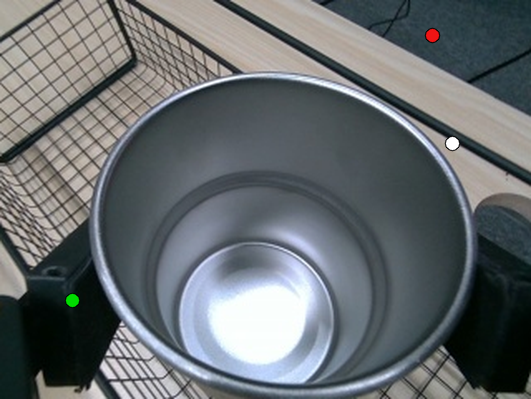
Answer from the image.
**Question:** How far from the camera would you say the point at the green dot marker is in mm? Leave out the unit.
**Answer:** 60

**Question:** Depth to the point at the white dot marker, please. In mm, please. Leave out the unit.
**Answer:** 266

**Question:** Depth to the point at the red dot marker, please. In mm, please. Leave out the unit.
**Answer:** 1201

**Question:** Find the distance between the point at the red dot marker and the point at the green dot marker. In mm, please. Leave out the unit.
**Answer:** 1383

